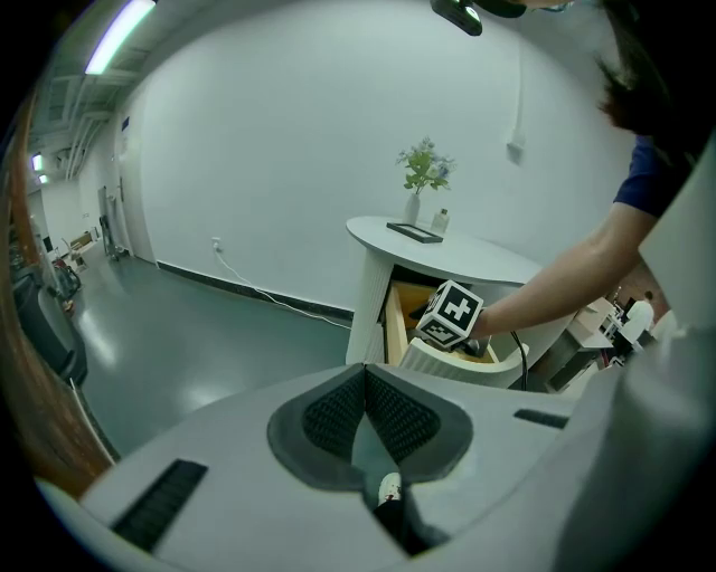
(1) Locate the open drawer with one point. It may not be in the frame, in which case answer 'missing'.
Solution: (x=401, y=320)
(2) Is the spot at (x=320, y=332) in excess of 50 cm from the lens?
Solution: yep
